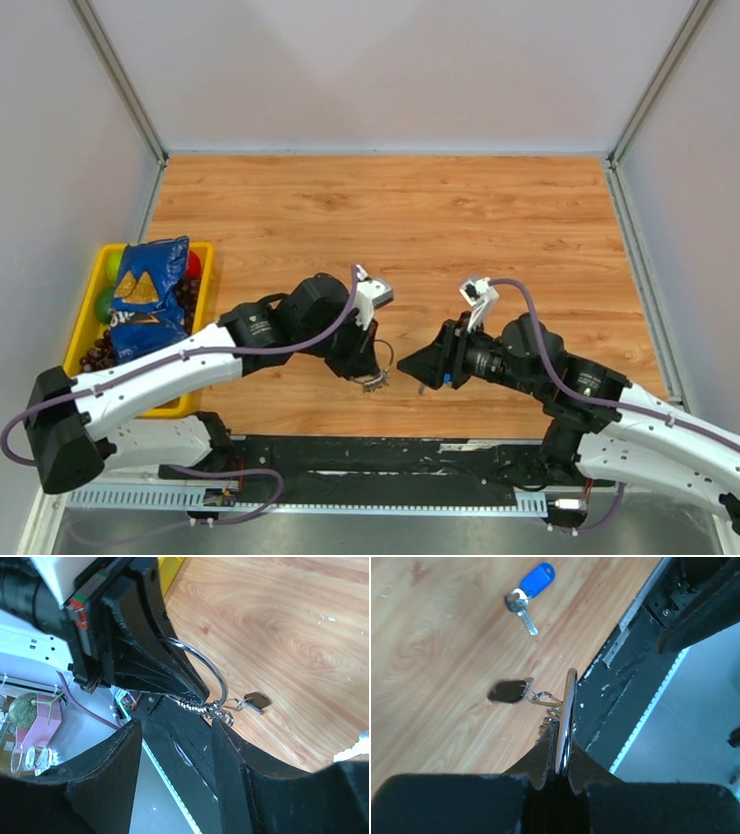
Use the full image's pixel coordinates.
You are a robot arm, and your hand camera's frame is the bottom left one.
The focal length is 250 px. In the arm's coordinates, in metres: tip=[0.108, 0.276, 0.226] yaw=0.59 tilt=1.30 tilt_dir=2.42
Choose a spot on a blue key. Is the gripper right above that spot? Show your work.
Blue key: at (364, 746)
Where the gripper would land: (293, 749)
Offset right in the image ≈ 0.071 m
Offset up in the image ≈ -0.002 m
Image right, in the arm's axes = (cos(yaw), sin(yaw)) = (cos(0.59), sin(0.59)) = (0.831, 0.556)
Image up, in the arm's axes = (-sin(yaw), cos(yaw)) = (-0.556, 0.831)
Move = offset right × image right + offset up × image up = 0.071 × (0.831, 0.556) + (-0.002) × (-0.556, 0.831) = (0.060, 0.038) m
Goal = tip + move = (0.108, 0.276) + (0.060, 0.038) = (0.168, 0.314) m
Distance to move = √(0.060² + 0.038²) = 0.071 m
Lined up (within 0.02 m)? 0.071 ≥ 0.02, so no
